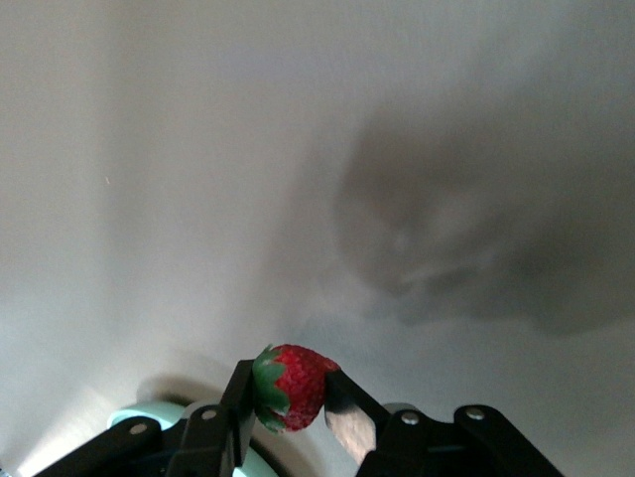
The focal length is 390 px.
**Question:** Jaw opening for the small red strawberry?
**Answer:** 27mm.

